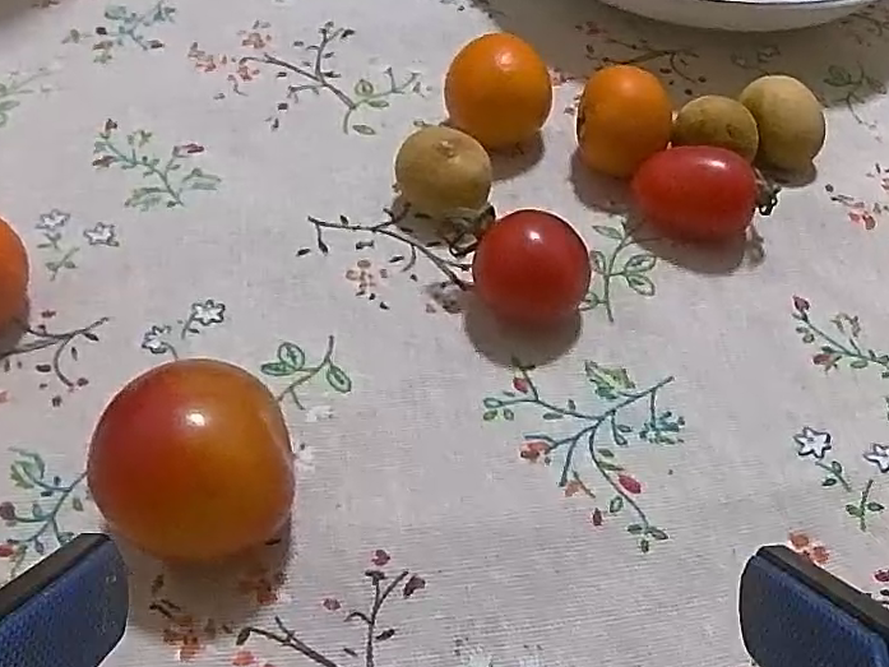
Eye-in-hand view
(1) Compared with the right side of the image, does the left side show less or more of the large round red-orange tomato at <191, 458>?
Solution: more
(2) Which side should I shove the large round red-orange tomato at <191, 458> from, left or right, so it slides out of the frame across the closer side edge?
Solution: right
